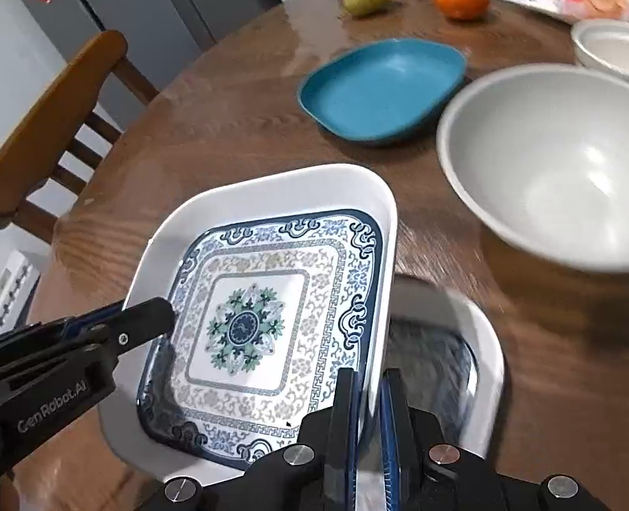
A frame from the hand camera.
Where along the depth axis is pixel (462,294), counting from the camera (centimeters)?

about 19.3 cm

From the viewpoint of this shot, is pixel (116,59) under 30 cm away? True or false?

false

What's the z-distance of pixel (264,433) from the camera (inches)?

about 5.6 in

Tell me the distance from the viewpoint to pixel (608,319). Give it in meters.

about 0.151 m

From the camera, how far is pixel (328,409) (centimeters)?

about 9.5 cm

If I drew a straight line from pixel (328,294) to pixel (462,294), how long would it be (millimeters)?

about 78 mm

